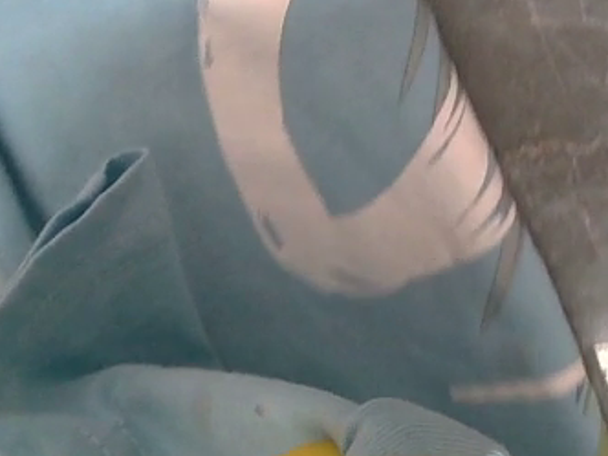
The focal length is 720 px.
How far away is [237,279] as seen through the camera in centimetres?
18.1

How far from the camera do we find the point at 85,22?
15.5cm

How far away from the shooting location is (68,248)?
5.56 inches

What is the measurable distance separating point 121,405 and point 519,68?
102mm

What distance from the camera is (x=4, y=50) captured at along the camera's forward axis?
161 mm

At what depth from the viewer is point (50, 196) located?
0.178 m

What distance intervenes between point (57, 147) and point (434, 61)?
0.090 metres

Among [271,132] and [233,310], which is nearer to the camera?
[271,132]

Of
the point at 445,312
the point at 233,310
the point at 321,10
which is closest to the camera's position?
the point at 321,10

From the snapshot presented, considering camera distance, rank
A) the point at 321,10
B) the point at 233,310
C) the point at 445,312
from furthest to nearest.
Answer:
the point at 233,310, the point at 445,312, the point at 321,10

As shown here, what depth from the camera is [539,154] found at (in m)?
0.150

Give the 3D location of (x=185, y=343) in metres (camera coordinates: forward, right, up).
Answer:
(0.176, -0.028, -0.028)

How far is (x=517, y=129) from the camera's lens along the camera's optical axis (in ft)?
0.490

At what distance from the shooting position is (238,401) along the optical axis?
0.116m

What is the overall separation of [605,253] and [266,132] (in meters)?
0.079

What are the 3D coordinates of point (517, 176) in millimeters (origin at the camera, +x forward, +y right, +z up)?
(153, 47, 11)

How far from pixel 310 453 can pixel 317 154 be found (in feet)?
0.270

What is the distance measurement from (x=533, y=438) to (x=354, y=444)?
0.094 metres

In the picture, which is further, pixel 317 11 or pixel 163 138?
pixel 163 138

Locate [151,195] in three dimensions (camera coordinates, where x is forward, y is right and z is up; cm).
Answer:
(16.0, -3.3, 0.7)

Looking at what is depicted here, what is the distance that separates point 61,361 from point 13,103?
6.2cm

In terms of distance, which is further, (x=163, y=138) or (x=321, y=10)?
(x=163, y=138)

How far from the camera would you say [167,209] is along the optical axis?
172mm
